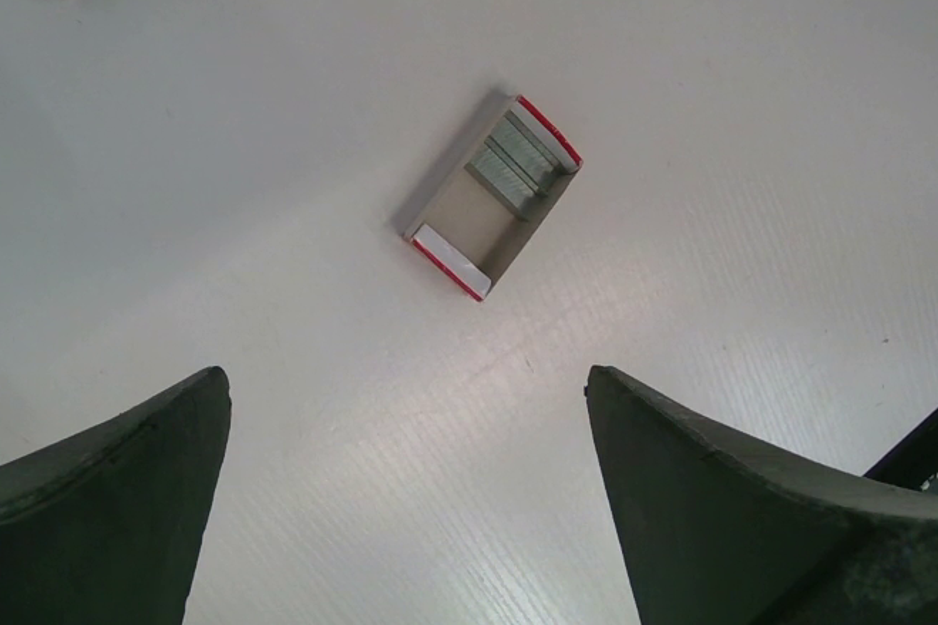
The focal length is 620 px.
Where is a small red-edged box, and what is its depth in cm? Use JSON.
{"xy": [471, 228], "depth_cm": 23.4}
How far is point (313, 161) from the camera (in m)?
0.210
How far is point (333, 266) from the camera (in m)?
0.219
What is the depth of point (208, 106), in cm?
19.5
